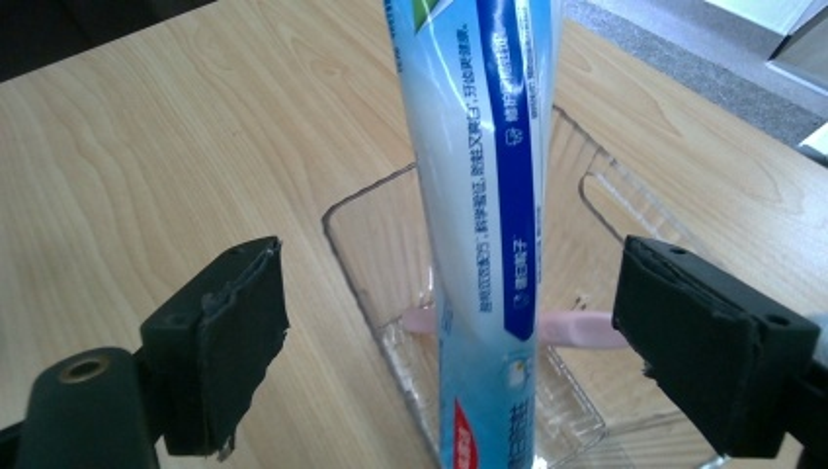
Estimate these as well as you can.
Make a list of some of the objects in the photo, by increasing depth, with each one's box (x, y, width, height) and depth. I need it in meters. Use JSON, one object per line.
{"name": "blue white toothpaste tube", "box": [385, 0, 177, 469], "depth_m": 0.112}
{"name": "pink plastic handle", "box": [402, 309, 227, 41], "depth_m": 0.142}

